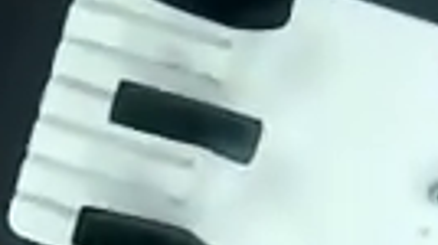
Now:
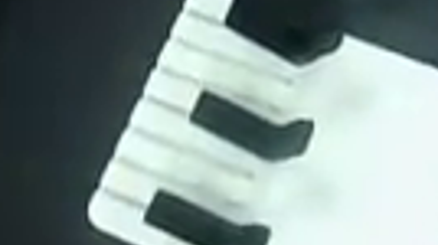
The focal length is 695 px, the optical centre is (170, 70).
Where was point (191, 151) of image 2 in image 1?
[116, 141]
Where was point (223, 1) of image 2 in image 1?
out of view
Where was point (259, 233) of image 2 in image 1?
out of view
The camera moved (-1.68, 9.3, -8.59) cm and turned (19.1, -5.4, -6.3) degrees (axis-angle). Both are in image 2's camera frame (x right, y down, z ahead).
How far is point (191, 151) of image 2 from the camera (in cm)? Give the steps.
In image 1: (116, 141)
Lens distortion: small
With the camera's turn undone = (116, 141) rotated by (-19.1, 5.4, 6.3) degrees = (158, 388)
Shift in y = 388 − 151 = 237 px
Pixels from centre = 388 − 70 = 318 px
Depth = (focal length × move down − pixels from centre × move ahead) / shift = (695 × 9.3 − 318 × (-8.59)) / 237 = (6463.5 − (-2731.62)) / 237 = 9195.12 / 237 = 38.8 cm
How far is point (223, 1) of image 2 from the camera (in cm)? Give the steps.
In image 1: out of view, so can't triangulate
Depth ≈ 41.8 cm
